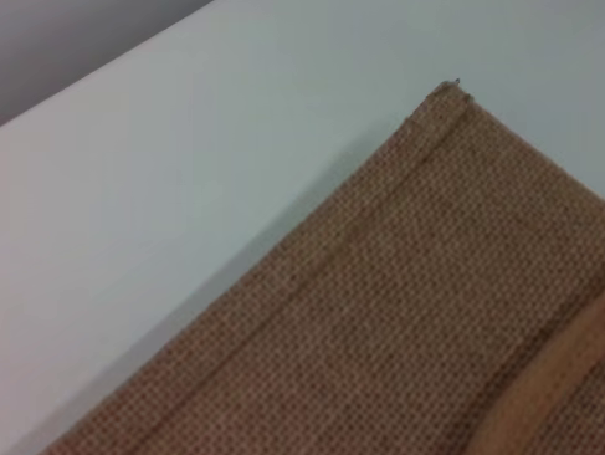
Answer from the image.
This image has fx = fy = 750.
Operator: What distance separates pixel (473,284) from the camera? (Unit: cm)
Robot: 24.8 cm
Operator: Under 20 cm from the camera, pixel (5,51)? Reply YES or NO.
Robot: NO
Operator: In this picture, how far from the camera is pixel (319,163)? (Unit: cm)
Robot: 29.7 cm
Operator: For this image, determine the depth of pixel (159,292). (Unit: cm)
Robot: 25.8 cm
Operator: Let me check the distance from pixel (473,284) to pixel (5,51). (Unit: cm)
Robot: 20.3 cm
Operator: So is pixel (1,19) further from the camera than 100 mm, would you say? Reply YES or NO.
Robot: YES
